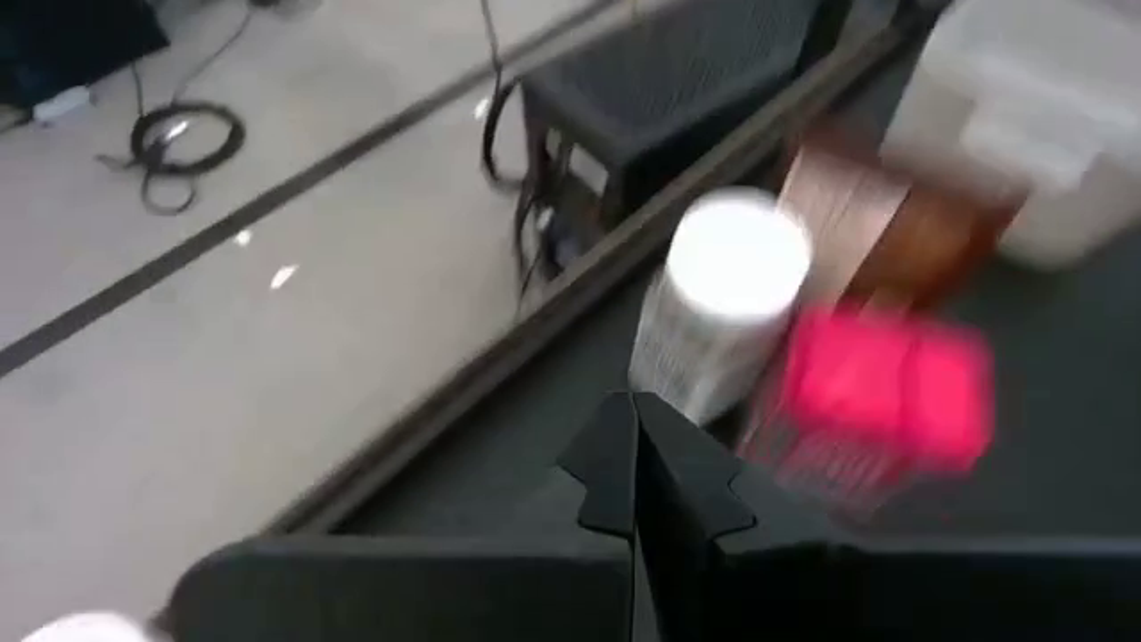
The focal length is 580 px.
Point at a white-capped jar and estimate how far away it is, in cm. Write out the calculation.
Location: (724, 305)
Edge pixels: (656, 272), (782, 332)
Size in the image = sqrt((782 - 656)**2 + (332 - 272)**2) = 140 px
True size ~ 4.9 cm
Depth = focal length * true size / size in the image = 580 * 4.9 / 140 = 20.3 cm
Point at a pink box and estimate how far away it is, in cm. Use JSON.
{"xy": [885, 386], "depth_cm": 19.4}
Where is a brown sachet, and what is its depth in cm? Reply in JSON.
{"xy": [856, 197], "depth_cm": 21.1}
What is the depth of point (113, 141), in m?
1.573
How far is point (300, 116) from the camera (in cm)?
163.1
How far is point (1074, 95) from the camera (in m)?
0.280
